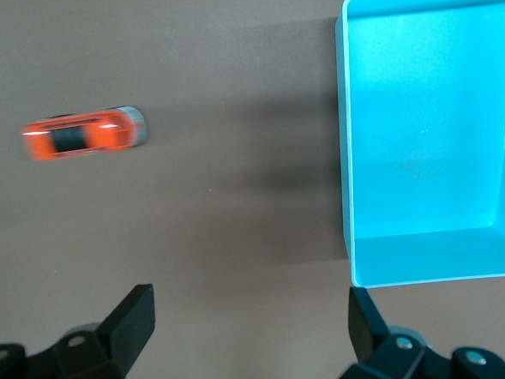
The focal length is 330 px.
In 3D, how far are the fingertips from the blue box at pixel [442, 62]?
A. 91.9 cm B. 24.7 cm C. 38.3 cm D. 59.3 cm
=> C
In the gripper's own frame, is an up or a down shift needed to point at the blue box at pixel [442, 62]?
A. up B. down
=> A
